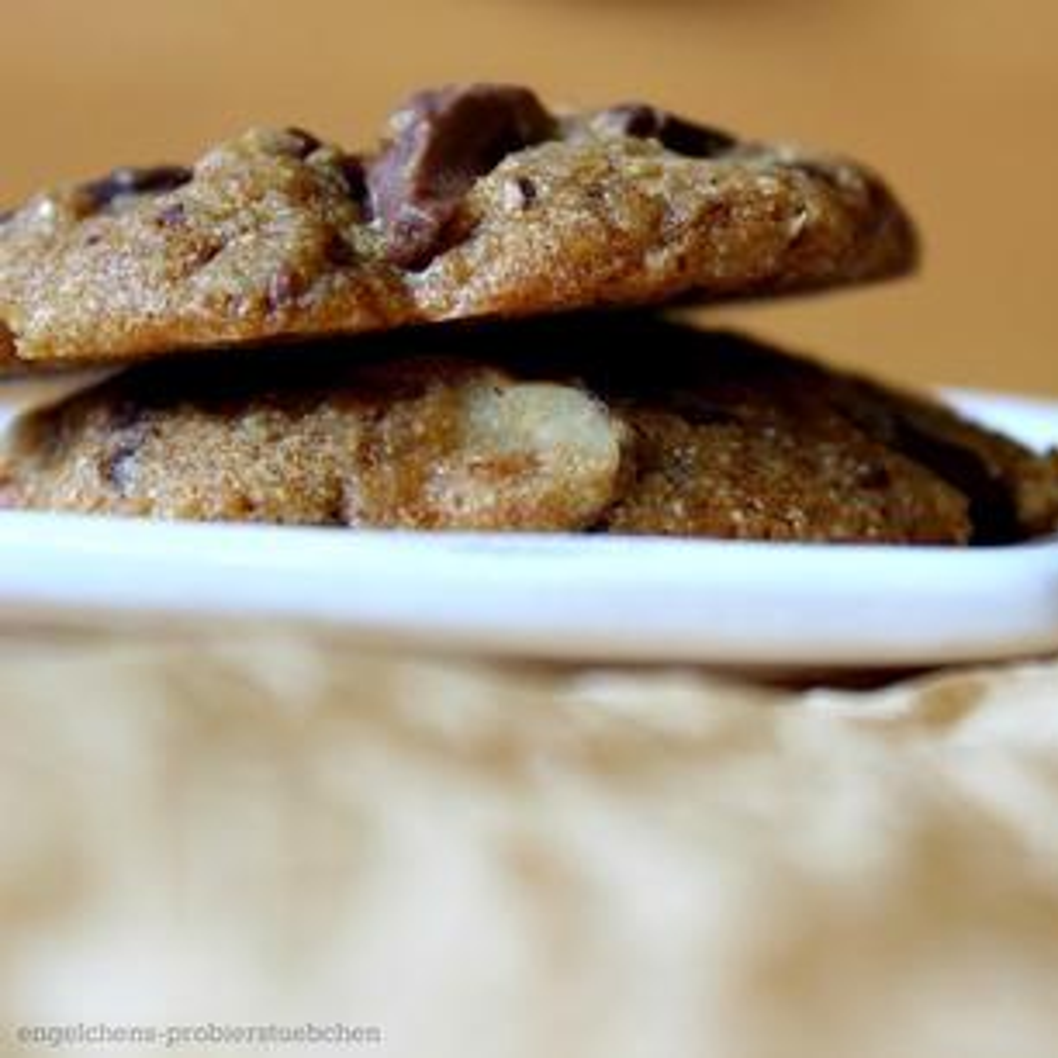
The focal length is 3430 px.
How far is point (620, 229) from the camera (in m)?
0.243
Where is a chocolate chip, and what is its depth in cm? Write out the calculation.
Location: (447, 160)
Opposite edges: (382, 226), (513, 88)
Span in pixels = √((513 − 382)² + (226 − 88)²) = 190 px
Physical span ≈ 1.4 cm
Depth = focal length × physical span / span in pixels = 3430 × 1.4 / 190 = 25.3 cm
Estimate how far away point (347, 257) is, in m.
0.243
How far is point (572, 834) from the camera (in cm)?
18.9
